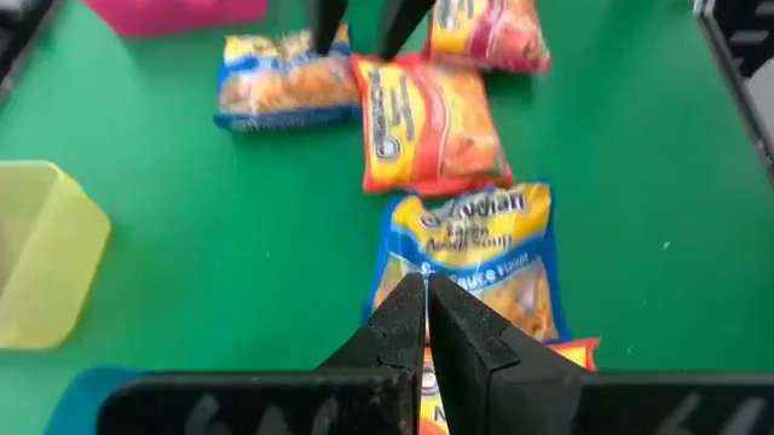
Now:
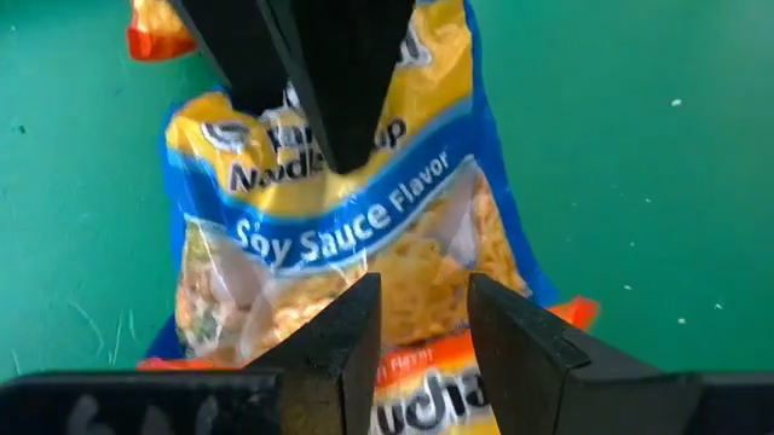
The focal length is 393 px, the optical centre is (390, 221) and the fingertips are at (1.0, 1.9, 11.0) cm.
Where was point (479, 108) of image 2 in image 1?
[548, 237]
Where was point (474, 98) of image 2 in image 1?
[546, 232]
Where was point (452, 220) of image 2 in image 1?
[524, 286]
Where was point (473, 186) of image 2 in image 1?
[538, 273]
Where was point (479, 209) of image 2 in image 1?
[539, 285]
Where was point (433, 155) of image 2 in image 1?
[521, 253]
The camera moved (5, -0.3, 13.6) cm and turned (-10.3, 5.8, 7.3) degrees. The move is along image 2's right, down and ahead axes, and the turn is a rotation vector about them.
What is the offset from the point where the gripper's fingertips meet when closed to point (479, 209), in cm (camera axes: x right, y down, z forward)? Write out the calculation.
Match in image 1: (539, 285)
Lens distortion: too large to triangulate
Depth ≈ 12.6 cm
Right of the camera = (x − centre x) × depth / focal length = (479 − 390) × 12.6 / 393 = 2.9 cm
Down from the camera = (y − centre y) × depth / focal length = (209 − 221) × 12.6 / 393 = -0.4 cm
Offset = (right, down, depth) − fingertips = (2.9, -0.4, 12.6) − (1.0, 1.9, 11.0) = (1.9, -2.3, 1.6) cm
Would closing now pinch that exact spot? no
